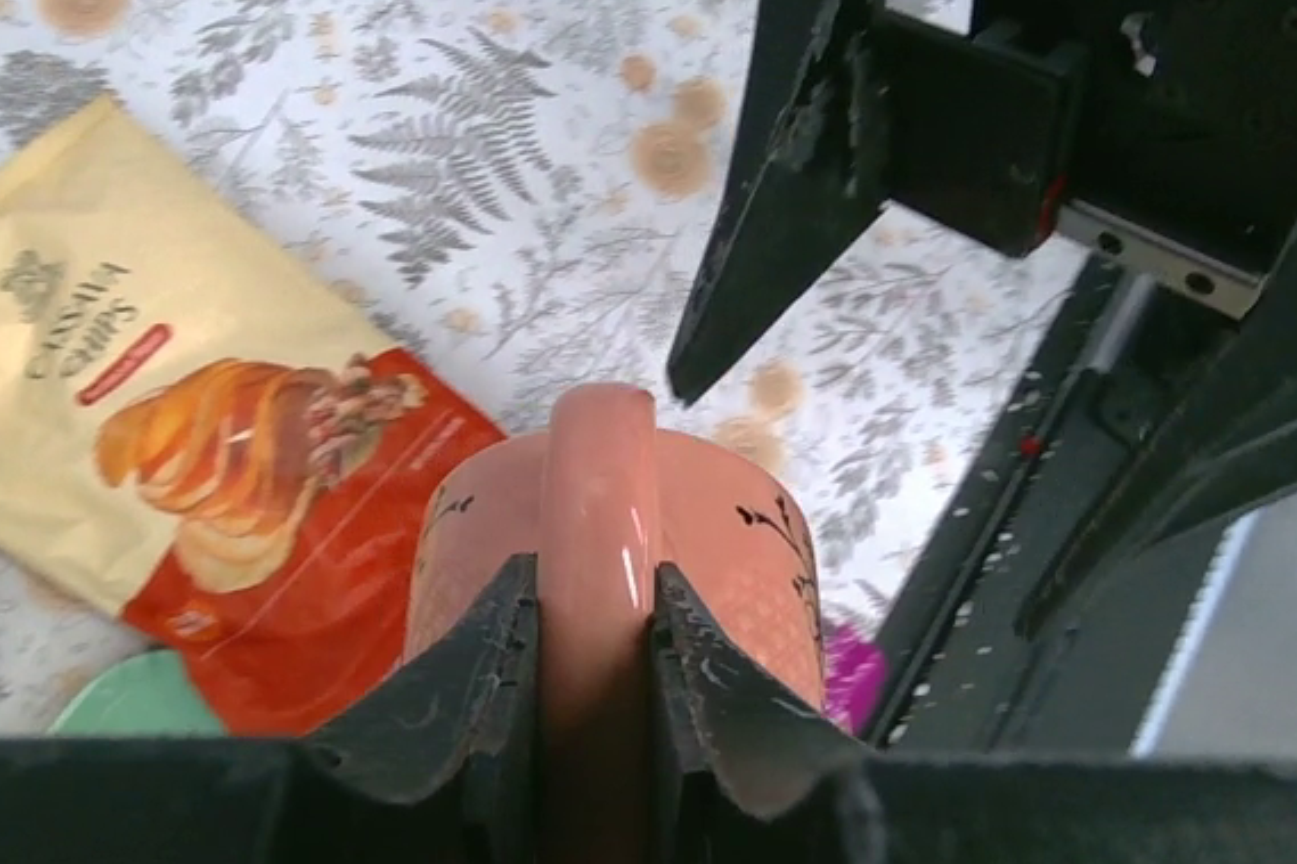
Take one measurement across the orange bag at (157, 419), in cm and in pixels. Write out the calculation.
Physical size ≈ 17.7 cm
Opposite edges: (30, 569), (293, 260)
Size in pixels = √((293 - 30)² + (569 - 260)²) = 406 px
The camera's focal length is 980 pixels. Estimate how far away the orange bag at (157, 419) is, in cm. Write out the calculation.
Distance from the camera = focal length × physical size / size in pixels = 980 × 17.7 / 406 = 42.7 cm
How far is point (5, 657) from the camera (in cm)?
42.1
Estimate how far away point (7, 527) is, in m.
0.411
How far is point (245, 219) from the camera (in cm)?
46.4
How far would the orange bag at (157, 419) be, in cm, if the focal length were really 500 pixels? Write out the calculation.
Distance from the camera = focal length × physical size / size in pixels = 500 × 17.7 / 406 = 21.8 cm
